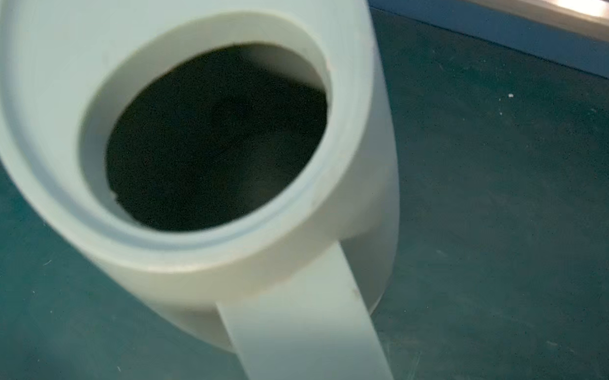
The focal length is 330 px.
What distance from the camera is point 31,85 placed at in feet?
0.24

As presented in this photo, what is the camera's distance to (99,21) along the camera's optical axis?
0.255 feet

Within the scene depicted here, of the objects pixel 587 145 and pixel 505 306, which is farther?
pixel 587 145

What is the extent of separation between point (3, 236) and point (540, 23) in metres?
0.39

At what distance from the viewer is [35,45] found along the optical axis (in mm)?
75

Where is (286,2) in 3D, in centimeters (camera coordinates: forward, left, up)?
(7.7, 0.4, 3.9)

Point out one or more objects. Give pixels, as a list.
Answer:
- handle [319, 359]

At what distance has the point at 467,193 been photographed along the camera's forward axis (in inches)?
8.56

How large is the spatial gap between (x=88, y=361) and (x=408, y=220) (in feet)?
0.74

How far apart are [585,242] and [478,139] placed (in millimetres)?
86

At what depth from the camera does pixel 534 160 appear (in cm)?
22.0

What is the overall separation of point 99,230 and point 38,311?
21.9cm

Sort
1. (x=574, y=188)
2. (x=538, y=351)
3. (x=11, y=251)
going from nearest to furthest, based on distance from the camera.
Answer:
(x=538, y=351)
(x=574, y=188)
(x=11, y=251)

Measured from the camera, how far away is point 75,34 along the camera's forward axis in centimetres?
7.7

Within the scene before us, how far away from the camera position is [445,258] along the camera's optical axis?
0.680 ft

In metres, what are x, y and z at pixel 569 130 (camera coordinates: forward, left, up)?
(0.223, -0.175, 0.036)

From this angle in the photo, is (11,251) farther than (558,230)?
Yes

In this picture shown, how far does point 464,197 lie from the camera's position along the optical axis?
21.7 cm
